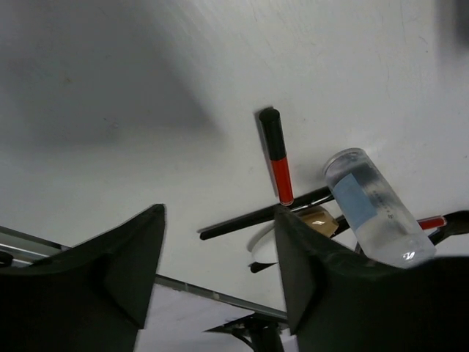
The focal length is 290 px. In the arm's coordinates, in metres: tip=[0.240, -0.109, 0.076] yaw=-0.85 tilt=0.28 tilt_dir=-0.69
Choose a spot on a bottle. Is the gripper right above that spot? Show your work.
Bottle: pixel (370, 205)
Where the gripper would land: (195, 135)
Gap right in the picture ≈ 0.111 m
Gap up in the picture ≈ -0.043 m
Picture right, in the arm's axes = (cos(yaw), sin(yaw)) = (cos(-0.85), sin(-0.85)) = (0.660, -0.751)
Picture up, in the arm's axes = (-sin(yaw), cos(yaw)) = (0.751, 0.660)
Move = gap right · picture right + gap up · picture up = 0.111 · (0.660, -0.751) + (-0.043) · (0.751, 0.660) = (0.041, -0.112) m
Goal = tip + move = (0.240, -0.109) + (0.041, -0.112) = (0.281, -0.221) m
Distance to move = √(0.041² + (-0.112)²) = 0.119 m
Lined up (within 0.02 m)? 0.119 ≥ 0.02, so no
